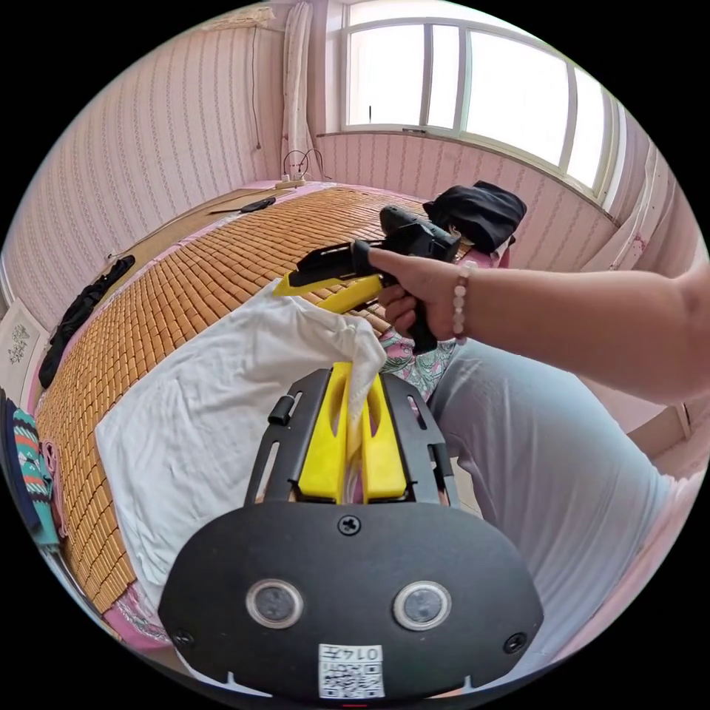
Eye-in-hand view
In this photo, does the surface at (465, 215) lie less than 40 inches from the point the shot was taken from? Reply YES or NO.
YES
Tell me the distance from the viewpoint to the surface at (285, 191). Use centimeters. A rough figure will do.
93 centimeters
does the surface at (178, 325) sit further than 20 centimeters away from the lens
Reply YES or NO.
YES
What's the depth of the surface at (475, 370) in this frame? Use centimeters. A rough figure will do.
25 centimeters
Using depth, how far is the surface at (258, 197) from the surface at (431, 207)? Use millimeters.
1015 millimeters
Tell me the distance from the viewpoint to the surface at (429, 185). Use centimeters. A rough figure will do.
113 centimeters
